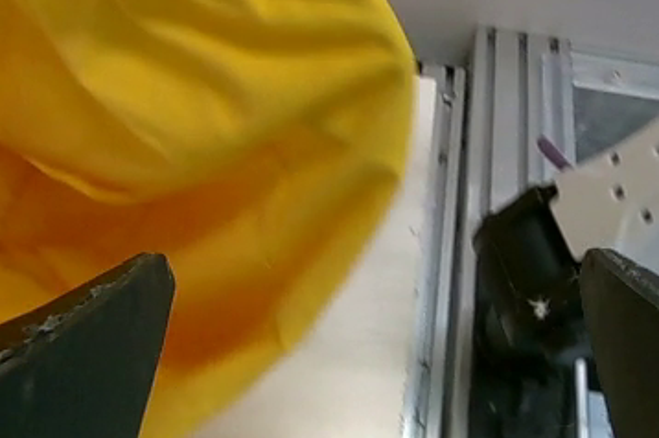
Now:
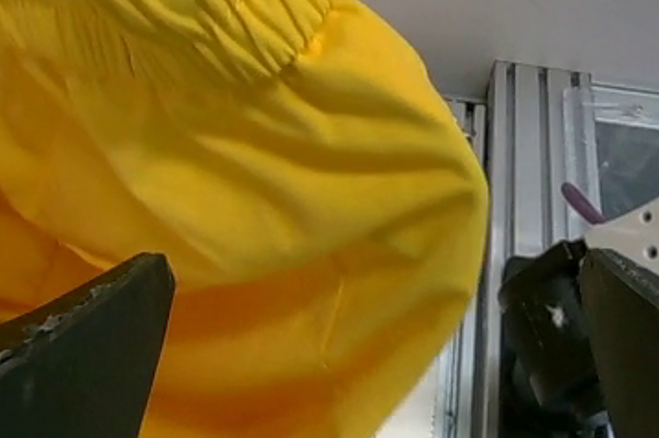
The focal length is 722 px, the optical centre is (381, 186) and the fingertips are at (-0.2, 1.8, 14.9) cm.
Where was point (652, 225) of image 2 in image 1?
[619, 167]
